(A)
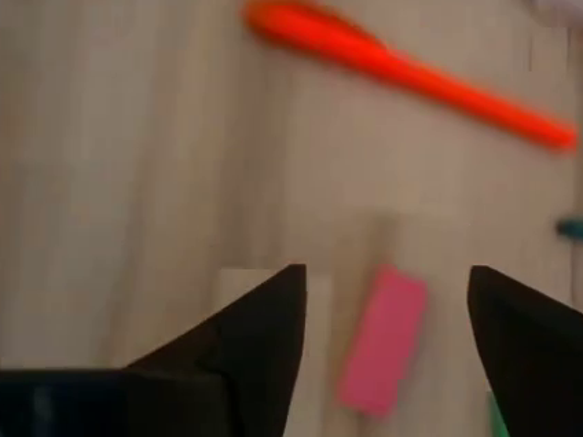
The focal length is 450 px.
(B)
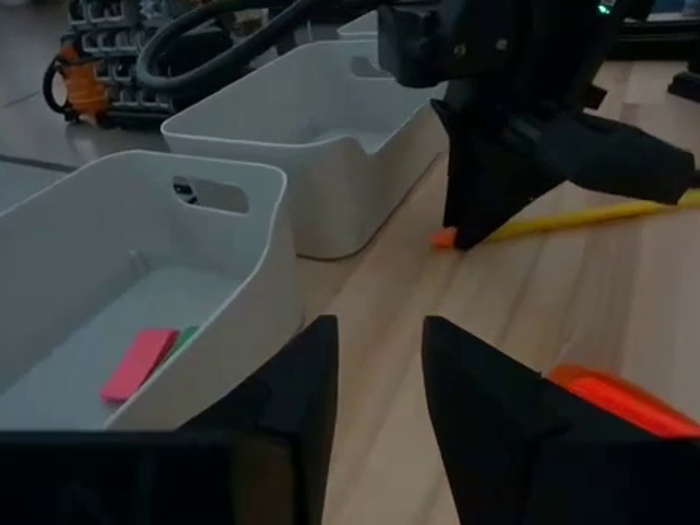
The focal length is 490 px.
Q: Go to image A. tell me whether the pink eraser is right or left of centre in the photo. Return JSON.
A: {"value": "right"}
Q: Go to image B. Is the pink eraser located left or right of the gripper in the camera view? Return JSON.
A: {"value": "left"}
